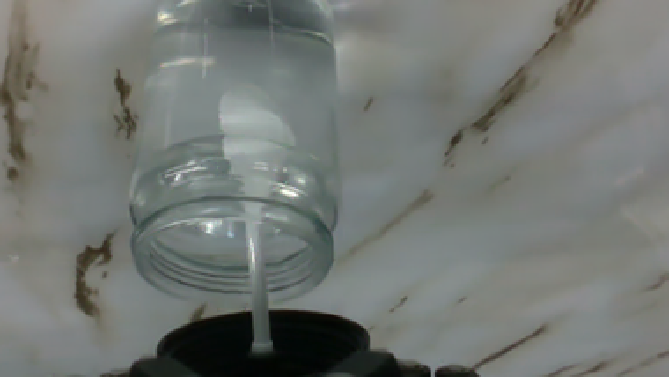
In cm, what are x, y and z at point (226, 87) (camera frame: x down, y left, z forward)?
(-2.6, 2.8, 20.0)

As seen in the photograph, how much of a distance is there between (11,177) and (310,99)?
0.710 ft

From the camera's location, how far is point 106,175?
1.205 ft

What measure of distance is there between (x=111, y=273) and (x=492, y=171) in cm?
22.1

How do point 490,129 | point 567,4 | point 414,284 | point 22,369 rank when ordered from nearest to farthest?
point 567,4 < point 490,129 < point 414,284 < point 22,369

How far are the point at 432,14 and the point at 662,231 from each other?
0.671 feet

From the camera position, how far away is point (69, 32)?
289mm

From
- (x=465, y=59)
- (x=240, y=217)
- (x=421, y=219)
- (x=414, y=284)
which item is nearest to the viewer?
(x=240, y=217)

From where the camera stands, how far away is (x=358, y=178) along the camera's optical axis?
375 mm

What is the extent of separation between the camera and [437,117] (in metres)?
0.337

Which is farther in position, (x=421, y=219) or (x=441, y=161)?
(x=421, y=219)

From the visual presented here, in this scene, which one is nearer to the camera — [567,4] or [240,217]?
[240,217]

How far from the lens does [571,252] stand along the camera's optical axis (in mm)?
437

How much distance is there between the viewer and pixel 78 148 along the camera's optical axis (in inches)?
13.76

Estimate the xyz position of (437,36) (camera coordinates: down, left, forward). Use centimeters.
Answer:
(-5.7, -3.8, 29.7)

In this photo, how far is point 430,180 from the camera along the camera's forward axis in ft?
1.239

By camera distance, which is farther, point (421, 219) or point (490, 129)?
point (421, 219)

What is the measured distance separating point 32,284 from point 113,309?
0.173 ft

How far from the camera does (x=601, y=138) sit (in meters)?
0.353

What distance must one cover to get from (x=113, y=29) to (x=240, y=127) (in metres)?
0.120

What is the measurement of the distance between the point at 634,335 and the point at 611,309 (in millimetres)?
47

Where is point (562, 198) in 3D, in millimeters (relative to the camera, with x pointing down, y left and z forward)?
(4, -109, 391)

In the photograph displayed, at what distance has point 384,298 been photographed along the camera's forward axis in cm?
48.1
